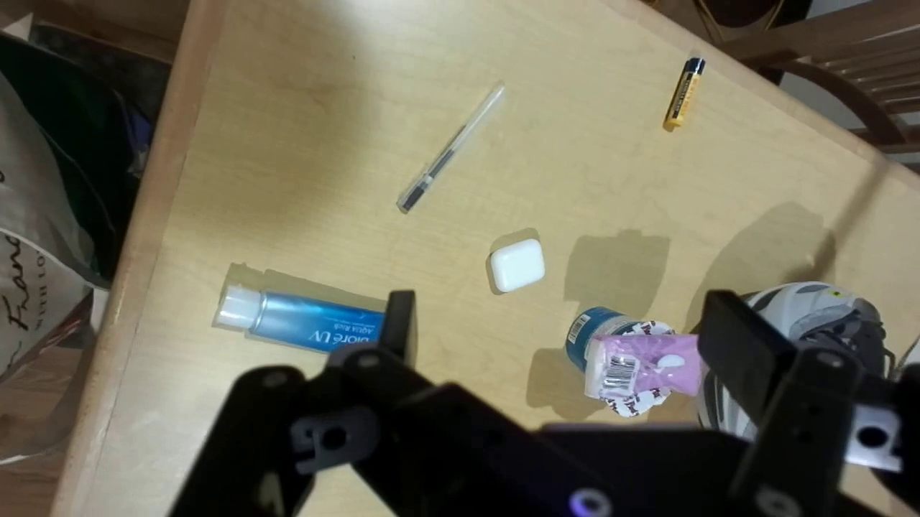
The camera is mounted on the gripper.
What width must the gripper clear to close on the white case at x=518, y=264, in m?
It measures about 0.055 m.
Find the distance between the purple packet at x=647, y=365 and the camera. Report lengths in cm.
Looks like 45.9 cm.
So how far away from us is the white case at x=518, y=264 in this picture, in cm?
About 50.1 cm from the camera.
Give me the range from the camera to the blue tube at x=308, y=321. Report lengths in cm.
Looks like 43.6 cm.
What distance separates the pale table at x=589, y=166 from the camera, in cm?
I'd estimate 52.1 cm.
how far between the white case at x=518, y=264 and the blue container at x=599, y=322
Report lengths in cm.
Roughly 11.2 cm in a straight line.
